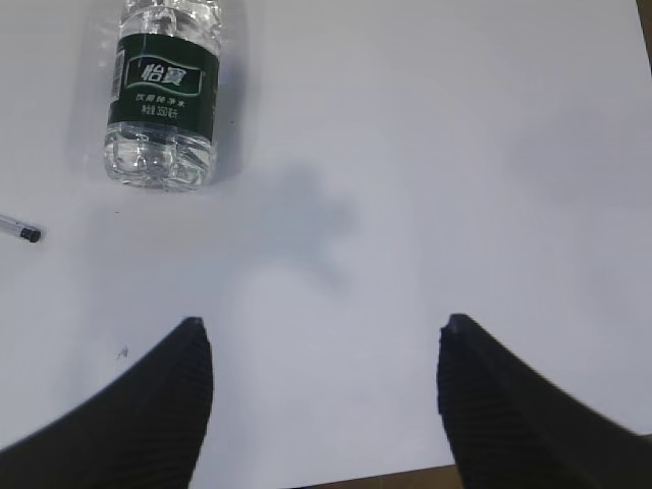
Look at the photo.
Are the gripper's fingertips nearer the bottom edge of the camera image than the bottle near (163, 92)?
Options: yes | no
yes
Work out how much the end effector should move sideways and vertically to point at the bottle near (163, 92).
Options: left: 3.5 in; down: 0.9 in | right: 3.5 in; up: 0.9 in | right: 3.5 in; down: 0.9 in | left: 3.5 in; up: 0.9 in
left: 3.5 in; up: 0.9 in
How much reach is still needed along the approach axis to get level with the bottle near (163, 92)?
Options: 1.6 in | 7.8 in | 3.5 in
7.8 in
